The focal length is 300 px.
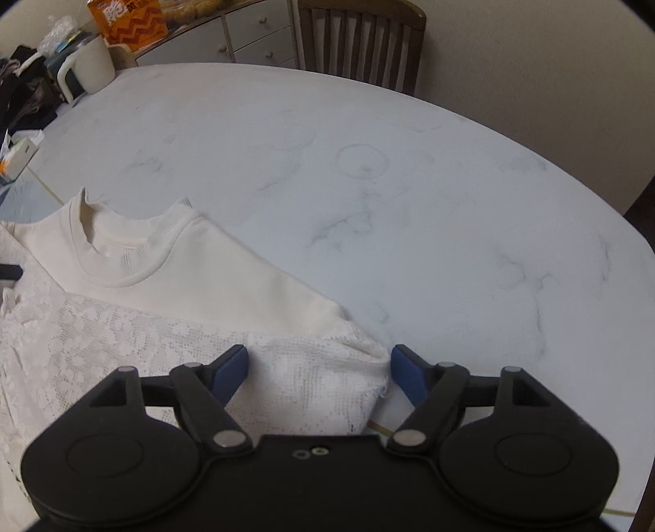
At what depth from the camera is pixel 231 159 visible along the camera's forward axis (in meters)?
0.259

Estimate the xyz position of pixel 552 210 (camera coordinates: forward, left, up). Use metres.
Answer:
(0.213, -0.208, 0.065)

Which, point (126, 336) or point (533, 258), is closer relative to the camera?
point (126, 336)

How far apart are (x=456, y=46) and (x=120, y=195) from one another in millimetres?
878

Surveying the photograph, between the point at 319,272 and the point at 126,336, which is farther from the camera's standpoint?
the point at 319,272

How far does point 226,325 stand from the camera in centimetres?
16.4

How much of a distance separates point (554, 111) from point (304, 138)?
804 mm

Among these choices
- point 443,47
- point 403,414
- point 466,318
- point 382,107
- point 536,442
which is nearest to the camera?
point 536,442

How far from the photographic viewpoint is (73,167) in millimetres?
302

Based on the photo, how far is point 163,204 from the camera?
0.240m

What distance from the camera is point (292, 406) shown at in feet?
0.446

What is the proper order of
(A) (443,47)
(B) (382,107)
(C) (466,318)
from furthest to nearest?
(A) (443,47)
(B) (382,107)
(C) (466,318)

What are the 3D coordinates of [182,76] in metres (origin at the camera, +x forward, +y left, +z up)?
(0.378, 0.220, 0.332)

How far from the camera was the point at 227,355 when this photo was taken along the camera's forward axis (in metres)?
0.118

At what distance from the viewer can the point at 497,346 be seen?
6.62 inches

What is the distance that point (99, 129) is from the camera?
1.113 ft

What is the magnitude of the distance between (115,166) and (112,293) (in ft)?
0.589

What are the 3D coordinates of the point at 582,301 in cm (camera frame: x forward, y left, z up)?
(17.4, -20.3, -1.4)

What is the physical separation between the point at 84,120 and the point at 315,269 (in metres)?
0.538

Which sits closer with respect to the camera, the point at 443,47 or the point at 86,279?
the point at 86,279

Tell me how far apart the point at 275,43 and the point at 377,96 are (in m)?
0.809

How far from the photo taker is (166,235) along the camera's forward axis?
8.46 inches

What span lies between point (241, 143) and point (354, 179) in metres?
0.119
